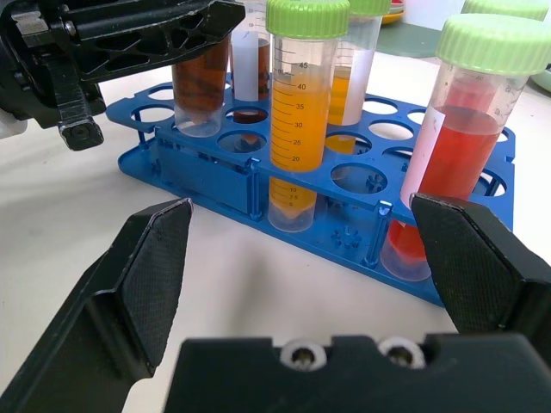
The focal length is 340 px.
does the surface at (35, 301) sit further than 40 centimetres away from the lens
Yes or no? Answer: no
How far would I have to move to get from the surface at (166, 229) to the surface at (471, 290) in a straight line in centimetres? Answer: 7 centimetres
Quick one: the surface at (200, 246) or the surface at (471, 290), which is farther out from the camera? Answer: the surface at (200, 246)
